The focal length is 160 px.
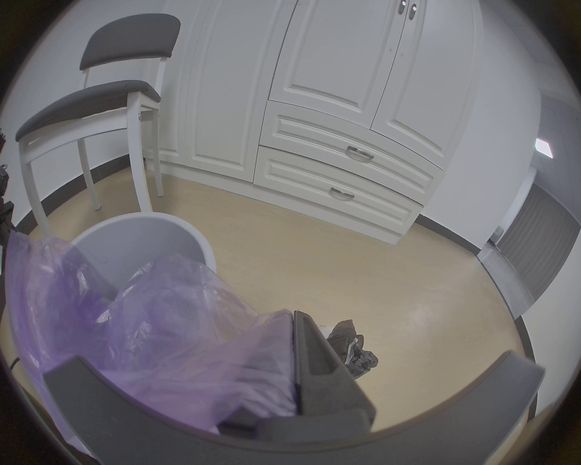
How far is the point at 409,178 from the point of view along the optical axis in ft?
1.773

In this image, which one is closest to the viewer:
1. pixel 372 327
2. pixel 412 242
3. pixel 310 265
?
pixel 372 327

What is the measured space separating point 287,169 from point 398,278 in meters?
0.654

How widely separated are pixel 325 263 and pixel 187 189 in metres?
0.736

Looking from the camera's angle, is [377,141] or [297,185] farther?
[297,185]

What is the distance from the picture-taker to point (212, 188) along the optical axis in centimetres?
75.3

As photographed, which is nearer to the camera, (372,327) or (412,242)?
(372,327)

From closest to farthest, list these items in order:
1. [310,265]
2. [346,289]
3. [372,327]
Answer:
[372,327] → [346,289] → [310,265]

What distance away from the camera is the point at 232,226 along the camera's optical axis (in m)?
0.563

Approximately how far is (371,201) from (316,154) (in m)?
0.313

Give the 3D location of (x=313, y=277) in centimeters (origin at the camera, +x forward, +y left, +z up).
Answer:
(47.2, -6.8, -13.8)

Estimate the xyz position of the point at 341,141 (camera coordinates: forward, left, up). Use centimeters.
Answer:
(52.4, -19.0, 34.4)

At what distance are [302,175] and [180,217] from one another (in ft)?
1.710

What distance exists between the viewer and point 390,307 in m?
0.442

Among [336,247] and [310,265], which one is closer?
[310,265]

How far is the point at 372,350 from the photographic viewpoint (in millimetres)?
320

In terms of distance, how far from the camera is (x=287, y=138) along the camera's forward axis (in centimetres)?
55.7

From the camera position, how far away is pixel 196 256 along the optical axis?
17.9cm

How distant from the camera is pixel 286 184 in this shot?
68.1 cm

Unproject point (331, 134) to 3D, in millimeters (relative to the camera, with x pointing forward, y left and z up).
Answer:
(518, -151, 366)

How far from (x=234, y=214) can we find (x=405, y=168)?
0.728m

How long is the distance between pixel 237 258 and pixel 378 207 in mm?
617

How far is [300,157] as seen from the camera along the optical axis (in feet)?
1.950
